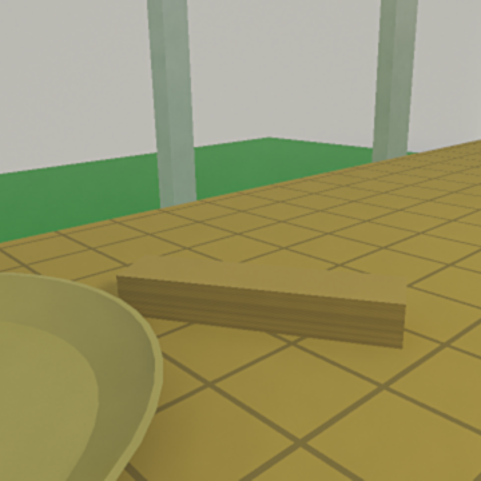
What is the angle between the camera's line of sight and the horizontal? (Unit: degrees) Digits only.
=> 18
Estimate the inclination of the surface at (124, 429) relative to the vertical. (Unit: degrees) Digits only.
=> 53
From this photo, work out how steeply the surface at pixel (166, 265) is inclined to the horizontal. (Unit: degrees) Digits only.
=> 0
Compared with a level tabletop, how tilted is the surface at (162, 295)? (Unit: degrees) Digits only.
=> 90
